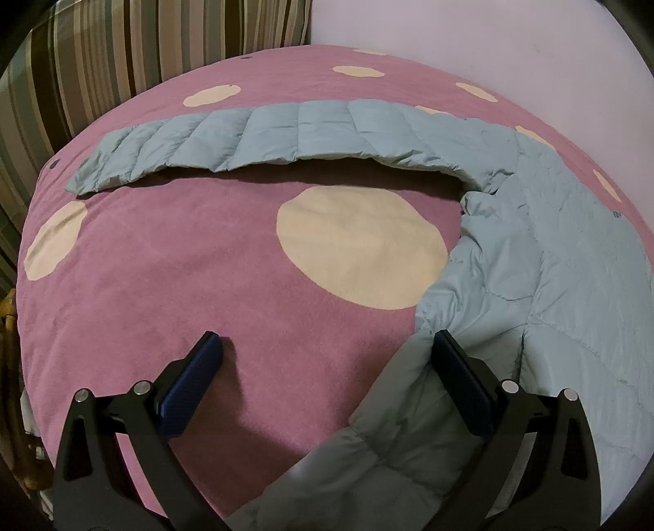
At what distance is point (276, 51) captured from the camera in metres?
0.562

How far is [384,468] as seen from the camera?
0.239ft

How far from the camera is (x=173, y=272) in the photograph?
0.122 metres

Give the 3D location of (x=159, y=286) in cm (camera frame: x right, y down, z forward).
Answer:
(-9.1, 1.3, 11.6)

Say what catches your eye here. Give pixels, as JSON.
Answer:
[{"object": "jacket", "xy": [551, 266]}]

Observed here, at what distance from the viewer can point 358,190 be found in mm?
169

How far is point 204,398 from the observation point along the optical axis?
0.088m

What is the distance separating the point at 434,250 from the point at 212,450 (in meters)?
0.155

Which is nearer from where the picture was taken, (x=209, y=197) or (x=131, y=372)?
(x=131, y=372)

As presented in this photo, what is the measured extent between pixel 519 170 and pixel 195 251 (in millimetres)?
286

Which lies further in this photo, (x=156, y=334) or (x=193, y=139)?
(x=193, y=139)

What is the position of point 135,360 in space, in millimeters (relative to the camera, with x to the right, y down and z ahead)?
(-93, 47, 91)

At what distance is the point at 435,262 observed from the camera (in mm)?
138

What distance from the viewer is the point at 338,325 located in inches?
4.46

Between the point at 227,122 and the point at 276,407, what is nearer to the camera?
the point at 276,407

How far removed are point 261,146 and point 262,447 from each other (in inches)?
7.44

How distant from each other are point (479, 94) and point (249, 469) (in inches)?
26.92

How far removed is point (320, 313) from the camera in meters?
0.116
